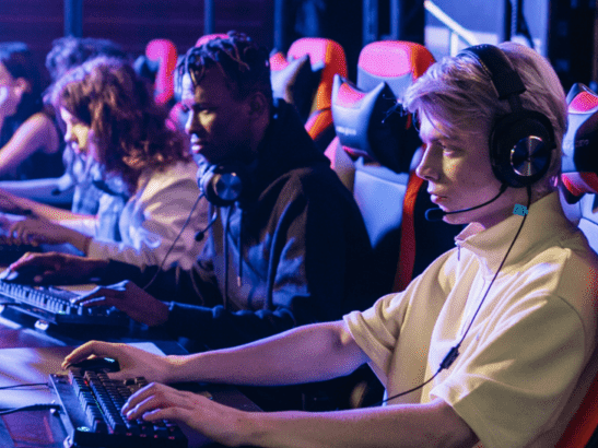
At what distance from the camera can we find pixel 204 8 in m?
7.02

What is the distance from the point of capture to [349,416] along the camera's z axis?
1053 mm

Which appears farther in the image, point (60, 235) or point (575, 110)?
point (60, 235)

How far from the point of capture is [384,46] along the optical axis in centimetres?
201

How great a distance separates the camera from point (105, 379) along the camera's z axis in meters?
1.25

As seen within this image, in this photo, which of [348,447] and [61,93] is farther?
[61,93]

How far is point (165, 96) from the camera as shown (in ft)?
14.1

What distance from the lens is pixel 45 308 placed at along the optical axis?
1.74 metres

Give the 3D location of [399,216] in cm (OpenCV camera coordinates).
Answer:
(18, -1, 177)

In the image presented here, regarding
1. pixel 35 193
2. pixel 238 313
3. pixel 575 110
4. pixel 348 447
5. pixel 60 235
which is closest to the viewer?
pixel 348 447

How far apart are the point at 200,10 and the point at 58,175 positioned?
3.52 m

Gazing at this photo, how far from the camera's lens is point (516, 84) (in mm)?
1129

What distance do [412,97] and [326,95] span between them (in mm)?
1634

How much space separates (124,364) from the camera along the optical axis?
1308 millimetres

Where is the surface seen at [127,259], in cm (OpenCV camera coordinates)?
(-39, 8, 233)

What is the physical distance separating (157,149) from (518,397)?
1.67 metres

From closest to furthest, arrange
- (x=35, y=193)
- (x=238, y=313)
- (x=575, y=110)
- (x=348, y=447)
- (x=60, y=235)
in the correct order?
1. (x=348, y=447)
2. (x=575, y=110)
3. (x=238, y=313)
4. (x=60, y=235)
5. (x=35, y=193)

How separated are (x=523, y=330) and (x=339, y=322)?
41 centimetres

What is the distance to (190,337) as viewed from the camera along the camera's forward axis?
1.67 meters

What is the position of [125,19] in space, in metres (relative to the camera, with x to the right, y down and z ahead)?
(-1.21, -1.42, 7.10)

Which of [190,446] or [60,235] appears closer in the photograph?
[190,446]

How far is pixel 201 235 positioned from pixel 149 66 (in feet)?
9.69

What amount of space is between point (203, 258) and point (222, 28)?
209 inches
